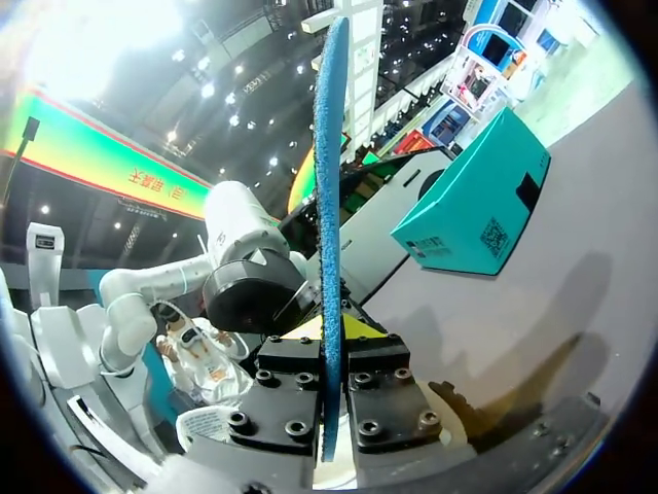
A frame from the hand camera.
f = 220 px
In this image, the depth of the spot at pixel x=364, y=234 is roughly 2.5m.
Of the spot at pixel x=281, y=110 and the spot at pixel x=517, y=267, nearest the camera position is the spot at pixel x=517, y=267.
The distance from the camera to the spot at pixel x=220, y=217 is 0.3m.
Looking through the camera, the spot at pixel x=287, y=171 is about 6.9m away.
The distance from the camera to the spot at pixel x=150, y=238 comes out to 5.0m.
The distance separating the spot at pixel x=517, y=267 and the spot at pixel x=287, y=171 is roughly 7.3m.
